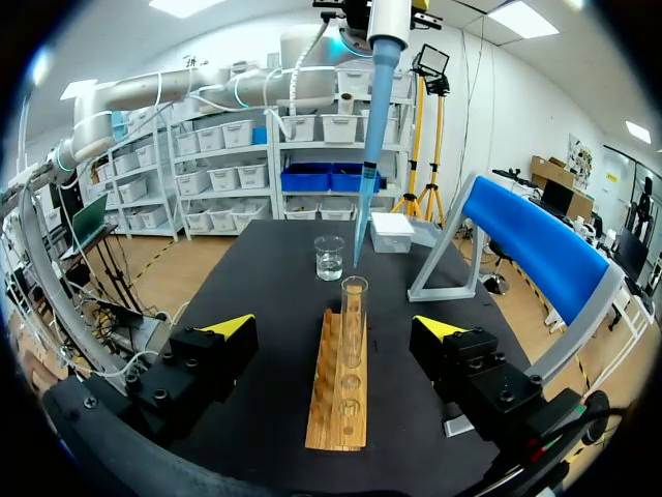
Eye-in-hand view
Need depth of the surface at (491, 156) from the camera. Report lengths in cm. Approx. 208.8 cm.
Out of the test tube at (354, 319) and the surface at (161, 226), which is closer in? The test tube at (354, 319).
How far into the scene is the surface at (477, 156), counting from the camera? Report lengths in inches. Approx. 83.4 in.
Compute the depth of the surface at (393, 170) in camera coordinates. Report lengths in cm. Approx. 227.0 cm.
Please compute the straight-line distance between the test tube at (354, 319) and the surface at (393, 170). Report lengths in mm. Approx. 2340 mm.
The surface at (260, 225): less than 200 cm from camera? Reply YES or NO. YES.
